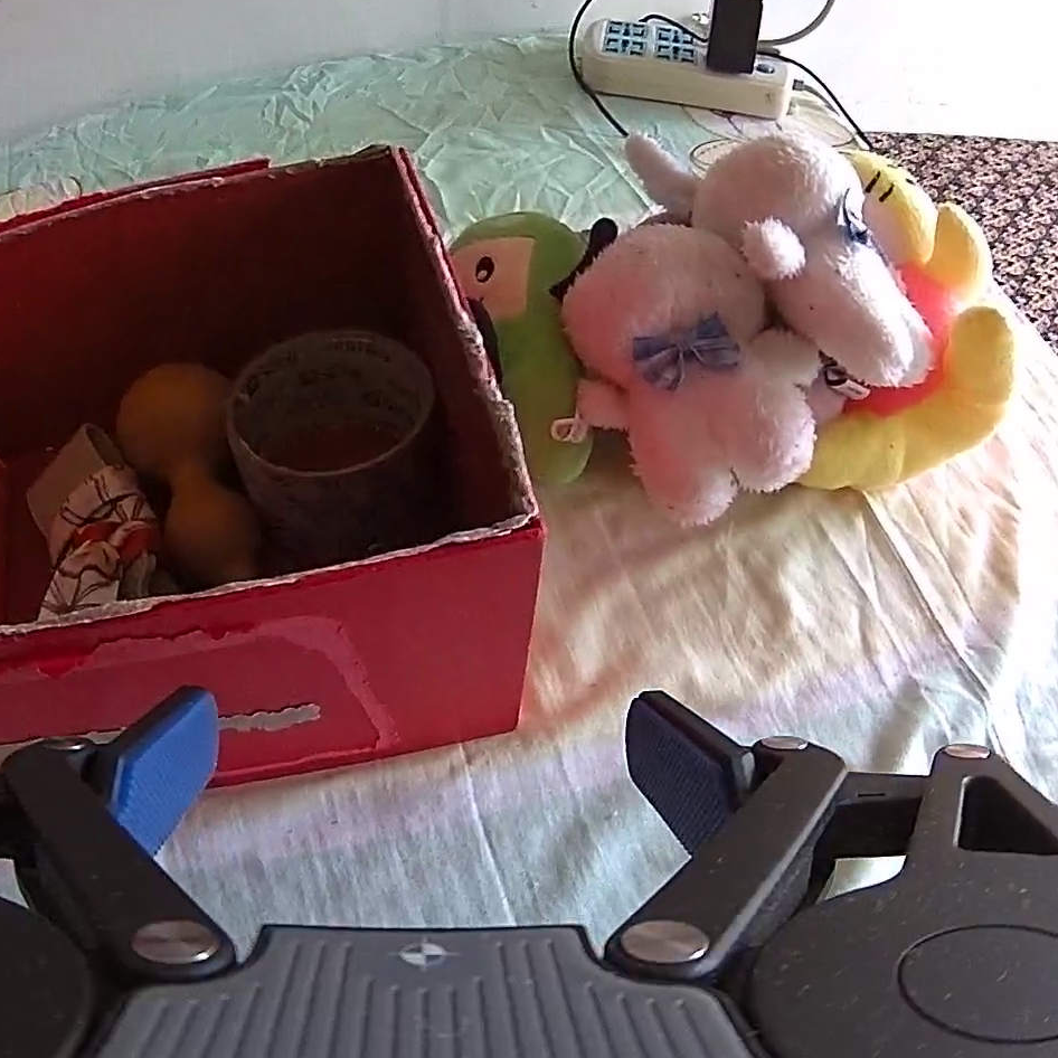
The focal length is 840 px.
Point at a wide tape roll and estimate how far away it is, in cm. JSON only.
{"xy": [336, 418], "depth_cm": 34.9}
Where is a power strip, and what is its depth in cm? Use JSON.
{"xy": [681, 59], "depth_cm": 51.6}
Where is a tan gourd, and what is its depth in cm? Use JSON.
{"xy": [189, 462], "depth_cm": 30.7}
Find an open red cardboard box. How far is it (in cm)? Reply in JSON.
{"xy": [88, 676], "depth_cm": 18.8}
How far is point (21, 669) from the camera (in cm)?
17.6
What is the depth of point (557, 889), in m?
0.240
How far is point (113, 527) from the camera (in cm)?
28.1
